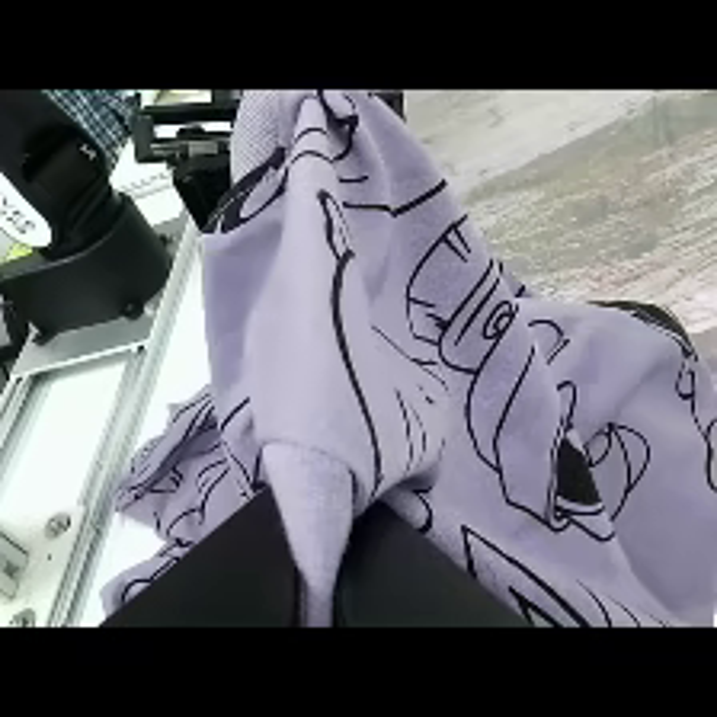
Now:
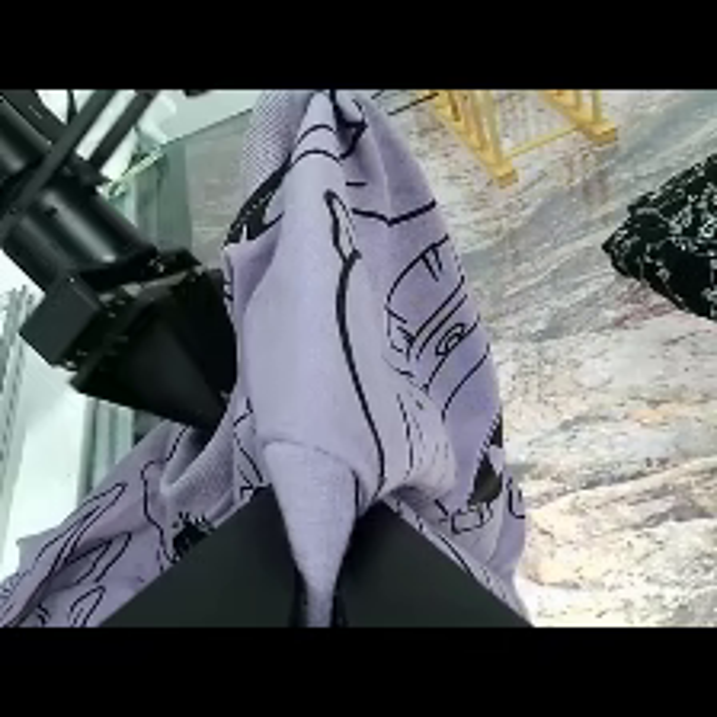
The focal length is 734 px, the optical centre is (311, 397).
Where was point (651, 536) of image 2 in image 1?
out of view
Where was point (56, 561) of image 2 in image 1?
[190, 427]
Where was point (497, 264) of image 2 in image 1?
out of view
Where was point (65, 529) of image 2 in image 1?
[199, 399]
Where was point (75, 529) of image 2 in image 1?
[208, 400]
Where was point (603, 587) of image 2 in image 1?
out of view
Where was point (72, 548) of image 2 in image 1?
[206, 417]
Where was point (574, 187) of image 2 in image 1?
out of view
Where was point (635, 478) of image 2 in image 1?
out of view
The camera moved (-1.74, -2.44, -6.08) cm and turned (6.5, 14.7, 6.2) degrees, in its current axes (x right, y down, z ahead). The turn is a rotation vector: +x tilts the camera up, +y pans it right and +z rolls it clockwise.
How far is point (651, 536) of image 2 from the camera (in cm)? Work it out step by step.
In image 1: out of view, so can't triangulate
Estimated depth ≈ 43.1 cm
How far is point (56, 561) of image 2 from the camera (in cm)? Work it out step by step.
In image 1: (190, 427)
Lens distortion: small
Without the rotation = (190, 427) rotated by (-6.5, -14.7, -6.2) degrees = (-10, 542)
Parallax in x = -10 − 56 = -66 px
Pixels from centre = -10 − 311 = -321 px
Depth = (focal length × move right − pixels from centre × move ahead) / parallax = (734 × (-1.74) − (-321) × (-6.08)) / (-66) = (-1277.16 − 1951.68) / (-66) = -3228.84 / (-66) = 48.9 cm
